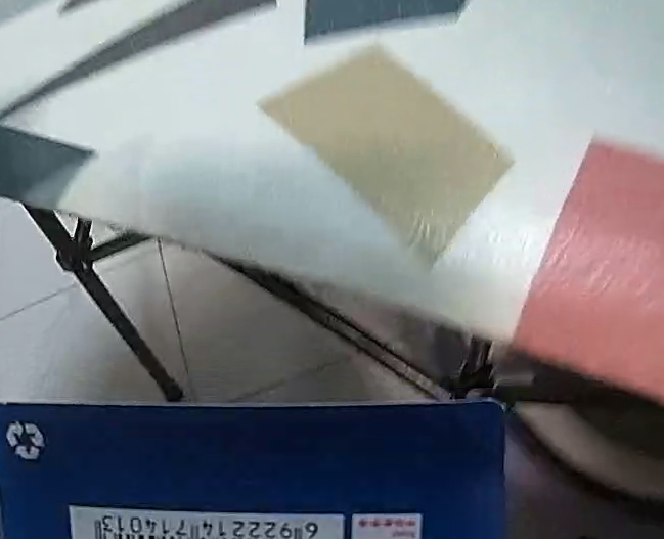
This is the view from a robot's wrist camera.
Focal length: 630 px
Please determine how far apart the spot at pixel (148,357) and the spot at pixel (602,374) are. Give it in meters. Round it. Close to 0.62 meters.
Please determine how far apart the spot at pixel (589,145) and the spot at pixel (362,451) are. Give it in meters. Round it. Close to 0.14 meters.
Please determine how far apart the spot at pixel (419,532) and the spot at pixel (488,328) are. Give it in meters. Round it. Close to 0.08 meters.
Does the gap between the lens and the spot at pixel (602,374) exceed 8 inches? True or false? False.
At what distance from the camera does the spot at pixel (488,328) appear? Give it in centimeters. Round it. I'd estimate 15 centimeters.
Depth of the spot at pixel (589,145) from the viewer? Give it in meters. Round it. Roughly 0.18 meters from the viewpoint.
